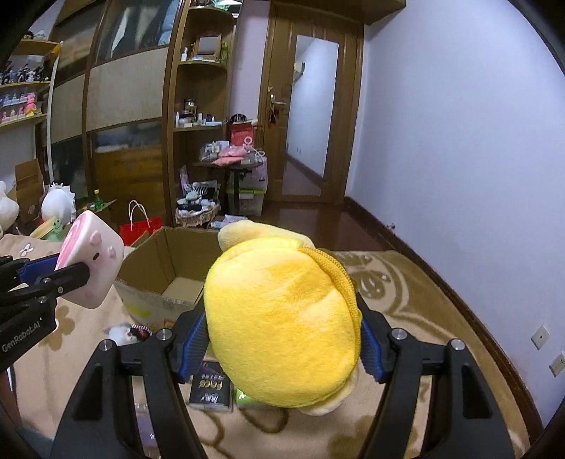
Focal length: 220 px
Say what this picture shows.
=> A gripper holds a fluffy yellow plush object above a patterned floor covering in a room with an open box, shelves and a wooden door.
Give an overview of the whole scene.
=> A black gripper holds a soft yellow object in the middle of a room, with an open cardboard box and various small items on the floor behind it. Shelves and a sliding-door wardrobe stand at the back left beside a wooden door with a mirror-like panel. A plain pale wall runs along the right side.
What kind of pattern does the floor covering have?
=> Brown curving swirls on beige
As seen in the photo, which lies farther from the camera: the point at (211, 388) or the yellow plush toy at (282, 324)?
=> point at (211, 388)
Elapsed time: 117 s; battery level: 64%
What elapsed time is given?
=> 117 s
